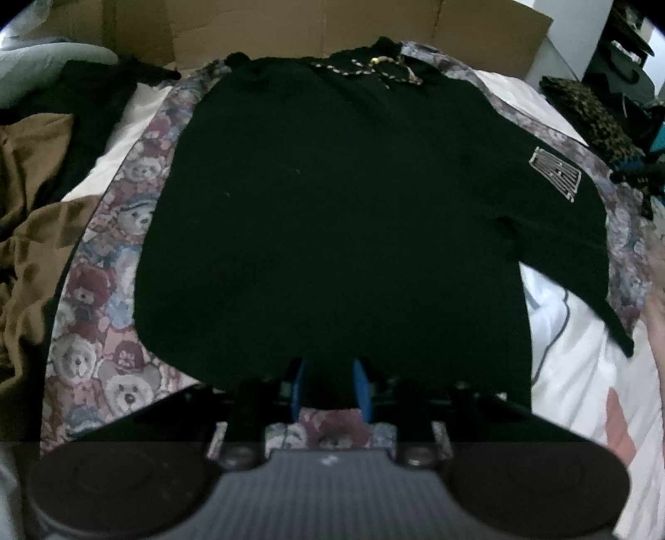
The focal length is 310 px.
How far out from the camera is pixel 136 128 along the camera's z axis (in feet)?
0.949

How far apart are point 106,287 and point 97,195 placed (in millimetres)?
121

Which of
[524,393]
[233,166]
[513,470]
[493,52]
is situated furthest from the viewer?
[493,52]

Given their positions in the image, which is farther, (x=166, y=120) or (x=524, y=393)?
(x=166, y=120)

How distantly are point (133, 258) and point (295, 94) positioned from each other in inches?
9.79

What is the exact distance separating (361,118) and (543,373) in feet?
0.929

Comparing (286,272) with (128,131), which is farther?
(128,131)

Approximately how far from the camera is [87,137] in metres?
0.235

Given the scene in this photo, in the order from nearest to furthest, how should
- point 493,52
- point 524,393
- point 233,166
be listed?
point 524,393, point 233,166, point 493,52

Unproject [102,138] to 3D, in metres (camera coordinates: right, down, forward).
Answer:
(-0.265, -0.171, 0.250)

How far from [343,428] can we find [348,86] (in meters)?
0.358

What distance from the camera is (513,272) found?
0.659ft

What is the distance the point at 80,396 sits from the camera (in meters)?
0.147

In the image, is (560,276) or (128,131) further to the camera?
(128,131)

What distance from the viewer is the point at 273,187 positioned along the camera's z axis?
229 mm

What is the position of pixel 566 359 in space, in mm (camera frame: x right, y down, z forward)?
(172, 54, 168)

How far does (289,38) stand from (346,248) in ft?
1.680

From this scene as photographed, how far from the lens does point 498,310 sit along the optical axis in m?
0.186

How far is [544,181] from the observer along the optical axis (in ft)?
0.863

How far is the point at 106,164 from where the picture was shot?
25.4cm

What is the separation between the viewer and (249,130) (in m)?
0.262

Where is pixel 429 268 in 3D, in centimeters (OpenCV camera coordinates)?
(6.7, -1.2, 19.8)

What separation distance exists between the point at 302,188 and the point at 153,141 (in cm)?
17.9
